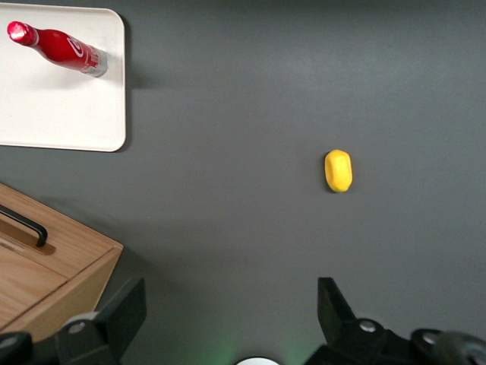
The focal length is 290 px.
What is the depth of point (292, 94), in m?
0.56
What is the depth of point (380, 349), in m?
0.09
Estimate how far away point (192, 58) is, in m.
0.56
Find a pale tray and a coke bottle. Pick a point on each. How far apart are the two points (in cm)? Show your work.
Pale tray: at (53, 114), depth ≈ 58.6 cm
Coke bottle: at (57, 51), depth ≈ 44.2 cm
Gap in the image plane ≈ 11.9 cm
Depth gap = 58.6 - 44.2 = 14.4 cm
Distance = √(gap in the image plane² + depth gap²) = √(11.9² + 14.4²) = 18.7 cm
